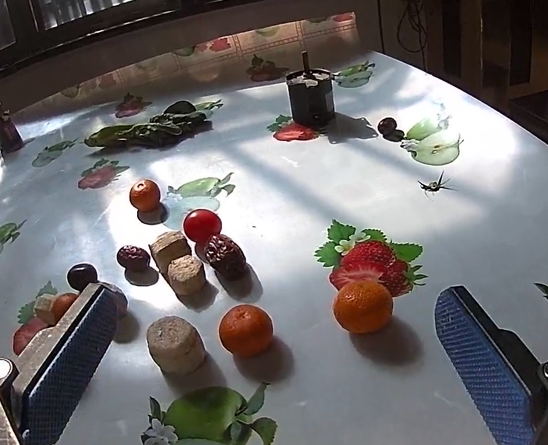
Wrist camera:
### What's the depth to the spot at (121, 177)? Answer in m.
Around 0.458 metres

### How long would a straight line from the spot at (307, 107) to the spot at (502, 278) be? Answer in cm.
Around 32.4 centimetres

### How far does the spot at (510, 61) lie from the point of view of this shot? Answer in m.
Around 1.144 metres

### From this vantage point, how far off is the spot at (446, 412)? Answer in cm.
Around 17.9 centimetres

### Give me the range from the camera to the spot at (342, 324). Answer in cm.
Around 22.5 centimetres

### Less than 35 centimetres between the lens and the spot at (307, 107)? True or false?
False

